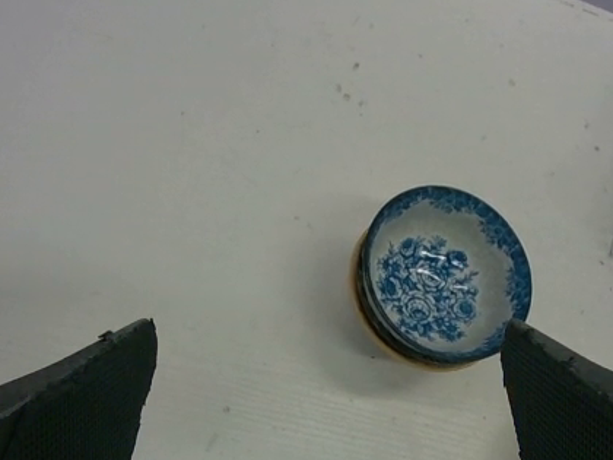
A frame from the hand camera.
The surface at <248, 409> and the surface at <548, 32>: which one is nearer to the camera?
The surface at <248, 409>
If you measured straight from the surface at <321, 383> to the surface at <248, 409> with a ruler, what would you get, in metres?
0.054 m
Compute the depth of the surface at <461, 357> in camera coordinates. Give it in metres.
0.343 m
Give the depth of the surface at <536, 41> relative to the camera. Give it in metres.
0.601 m
From this vantage point, how far off is the surface at <288, 94>, in metres?
0.498 m
